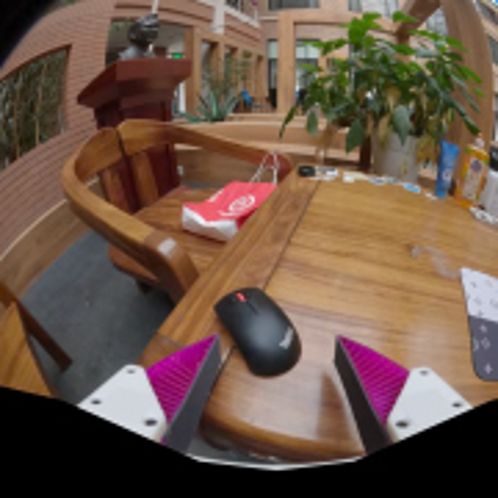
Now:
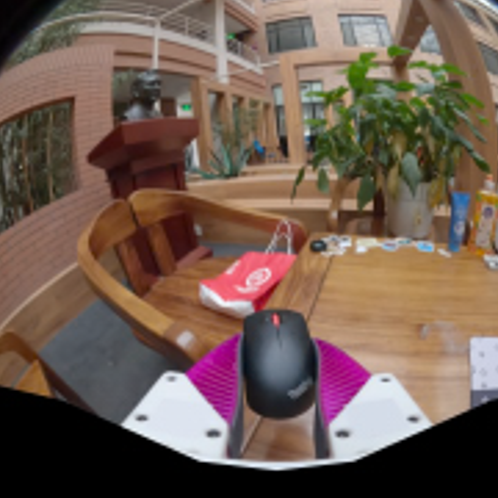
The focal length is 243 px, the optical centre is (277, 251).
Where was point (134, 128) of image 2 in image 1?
[127, 65]
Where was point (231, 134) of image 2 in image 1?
[220, 82]
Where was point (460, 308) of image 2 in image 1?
[448, 241]
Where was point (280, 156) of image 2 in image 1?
[268, 107]
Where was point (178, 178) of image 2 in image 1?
[165, 116]
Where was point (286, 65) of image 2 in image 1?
[285, 21]
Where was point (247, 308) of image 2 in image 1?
[230, 227]
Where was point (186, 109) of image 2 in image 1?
[177, 57]
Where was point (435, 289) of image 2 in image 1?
[423, 220]
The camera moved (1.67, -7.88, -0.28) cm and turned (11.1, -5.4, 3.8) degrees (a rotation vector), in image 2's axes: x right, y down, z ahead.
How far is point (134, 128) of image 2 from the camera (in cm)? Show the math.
Same point in image 1: (127, 65)
Lens distortion: too large to triangulate
Estimated depth ≈ 99.9 cm
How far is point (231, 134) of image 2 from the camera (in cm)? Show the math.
Same point in image 1: (220, 82)
Lens distortion: too large to triangulate
Estimated depth ≈ 549.3 cm
